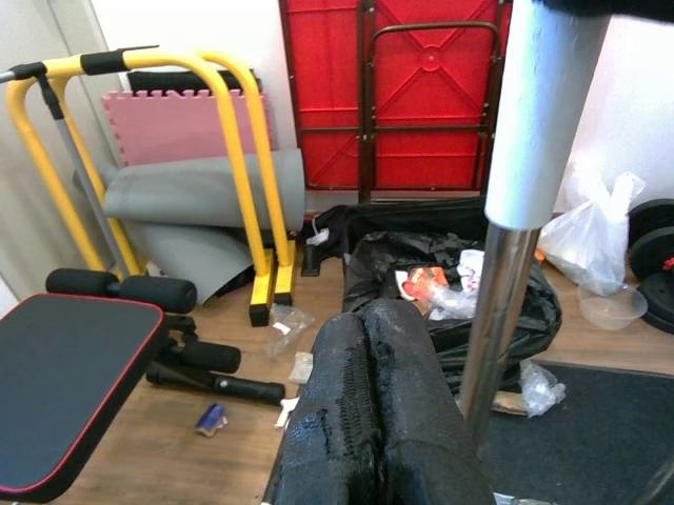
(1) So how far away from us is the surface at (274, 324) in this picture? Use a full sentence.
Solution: Relative to the camera, the surface at (274, 324) sits at a depth of 116.8 centimetres.
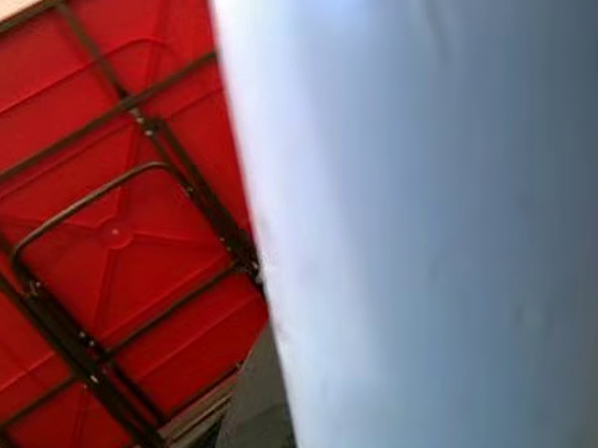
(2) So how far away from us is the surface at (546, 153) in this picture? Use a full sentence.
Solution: Relative to the camera, the surface at (546, 153) sits at a depth of 7.0 centimetres.
